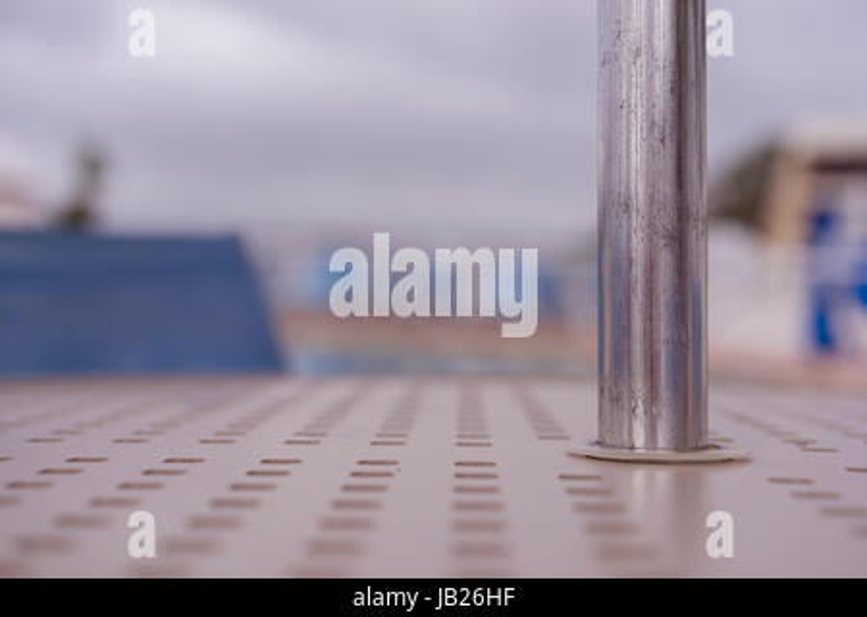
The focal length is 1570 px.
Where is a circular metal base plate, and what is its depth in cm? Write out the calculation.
Position in the image: (659, 454)
Edge pixels: (569, 452), (748, 456)
Apparent span = sqrt((748 - 569)^2 + (456 - 452)^2) = 179 px
True span ≈ 6.5 cm
Depth = focal length * true span / apparent span = 1570 * 6.5 / 179 = 57.0 cm
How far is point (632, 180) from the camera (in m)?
0.56
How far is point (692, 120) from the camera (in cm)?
56.6
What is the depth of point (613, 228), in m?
0.57
